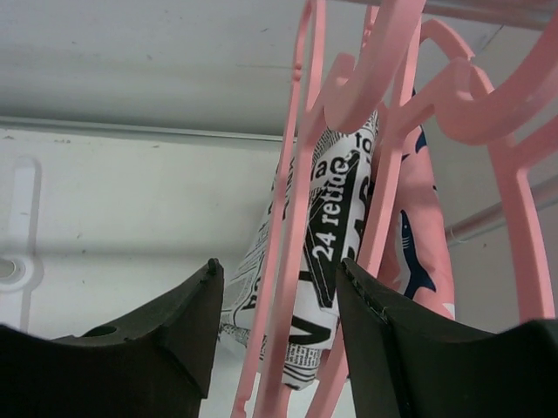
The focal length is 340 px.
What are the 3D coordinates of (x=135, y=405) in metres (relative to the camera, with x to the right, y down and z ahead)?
(-0.027, 0.036, 0.063)

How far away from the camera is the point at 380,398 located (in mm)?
83

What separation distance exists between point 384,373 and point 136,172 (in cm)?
59.0

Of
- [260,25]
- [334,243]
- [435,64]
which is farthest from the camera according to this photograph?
[435,64]

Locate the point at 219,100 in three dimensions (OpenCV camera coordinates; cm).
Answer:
(-11.3, -19.6, 60.5)

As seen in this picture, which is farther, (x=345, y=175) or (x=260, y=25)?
(x=260, y=25)

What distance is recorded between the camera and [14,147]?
0.56 meters

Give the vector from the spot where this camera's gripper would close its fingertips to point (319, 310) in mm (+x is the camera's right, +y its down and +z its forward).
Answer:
(29, 50, 103)

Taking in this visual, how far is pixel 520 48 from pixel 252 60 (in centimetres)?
37.5

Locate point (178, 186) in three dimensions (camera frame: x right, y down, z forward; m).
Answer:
(-0.183, -0.043, 0.598)

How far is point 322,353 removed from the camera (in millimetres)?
251

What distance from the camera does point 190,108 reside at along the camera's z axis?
0.62 metres

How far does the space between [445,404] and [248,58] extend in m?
0.54

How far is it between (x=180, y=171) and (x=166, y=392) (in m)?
0.57

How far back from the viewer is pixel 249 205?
0.61 metres

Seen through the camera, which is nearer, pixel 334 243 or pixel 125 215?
pixel 334 243

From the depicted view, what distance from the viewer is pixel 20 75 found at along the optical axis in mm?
520

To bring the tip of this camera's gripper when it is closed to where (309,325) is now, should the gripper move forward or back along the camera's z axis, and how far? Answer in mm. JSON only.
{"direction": "forward", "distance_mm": 101}

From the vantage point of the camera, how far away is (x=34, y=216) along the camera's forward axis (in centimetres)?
53.1

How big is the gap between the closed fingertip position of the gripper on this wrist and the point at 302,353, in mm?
129

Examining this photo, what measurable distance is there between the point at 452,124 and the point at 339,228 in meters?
0.14

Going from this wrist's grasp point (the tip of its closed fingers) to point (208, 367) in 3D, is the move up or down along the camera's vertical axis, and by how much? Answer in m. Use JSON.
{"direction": "down", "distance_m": 0.030}

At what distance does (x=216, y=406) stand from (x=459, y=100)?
0.51m

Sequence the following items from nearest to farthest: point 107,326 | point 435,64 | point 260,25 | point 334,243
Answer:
point 107,326 → point 334,243 → point 260,25 → point 435,64

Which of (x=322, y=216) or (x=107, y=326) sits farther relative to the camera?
(x=322, y=216)

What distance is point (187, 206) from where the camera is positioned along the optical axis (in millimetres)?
588

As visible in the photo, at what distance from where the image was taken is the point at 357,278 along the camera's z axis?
0.12 metres
